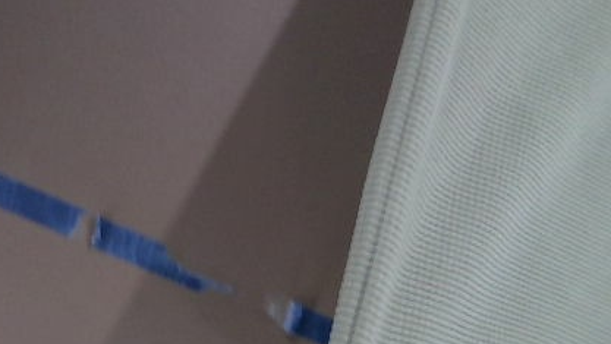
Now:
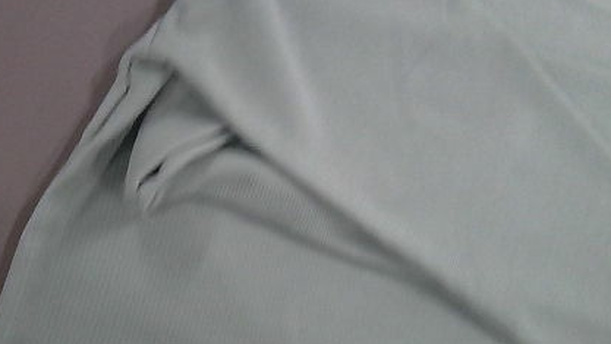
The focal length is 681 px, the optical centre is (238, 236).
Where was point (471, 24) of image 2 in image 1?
out of view
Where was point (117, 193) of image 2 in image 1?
out of view
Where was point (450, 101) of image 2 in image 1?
out of view
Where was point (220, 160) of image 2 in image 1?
out of view
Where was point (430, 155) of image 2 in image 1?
out of view
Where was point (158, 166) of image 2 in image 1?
out of view
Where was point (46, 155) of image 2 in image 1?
out of view
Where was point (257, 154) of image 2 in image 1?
out of view
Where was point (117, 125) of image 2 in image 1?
out of view
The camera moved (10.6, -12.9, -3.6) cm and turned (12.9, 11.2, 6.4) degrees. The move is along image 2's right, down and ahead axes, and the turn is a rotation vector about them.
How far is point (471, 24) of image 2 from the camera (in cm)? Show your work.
Same point in image 1: out of view, so can't triangulate
Depth by eye ≈ 40.1 cm
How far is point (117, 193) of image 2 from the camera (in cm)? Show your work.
Same point in image 1: out of view, so can't triangulate
Depth by eye ≈ 31.2 cm
